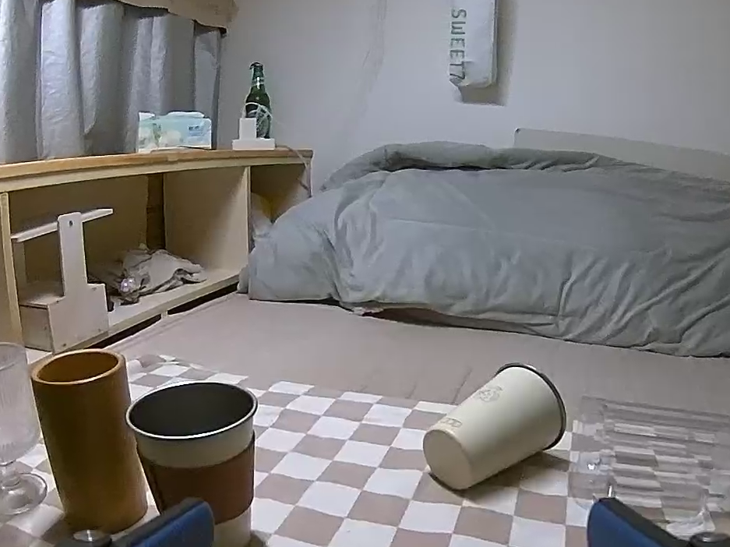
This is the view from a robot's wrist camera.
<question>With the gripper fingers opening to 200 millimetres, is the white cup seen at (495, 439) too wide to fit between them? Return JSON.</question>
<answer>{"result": false}</answer>
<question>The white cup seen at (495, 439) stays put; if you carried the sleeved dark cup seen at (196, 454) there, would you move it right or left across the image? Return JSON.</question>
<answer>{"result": "right"}</answer>
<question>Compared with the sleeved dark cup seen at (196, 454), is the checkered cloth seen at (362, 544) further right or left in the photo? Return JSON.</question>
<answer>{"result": "right"}</answer>
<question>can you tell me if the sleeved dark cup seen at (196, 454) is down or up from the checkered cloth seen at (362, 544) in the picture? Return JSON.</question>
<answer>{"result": "up"}</answer>
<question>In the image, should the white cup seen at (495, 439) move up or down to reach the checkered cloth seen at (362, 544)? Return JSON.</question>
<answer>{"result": "down"}</answer>
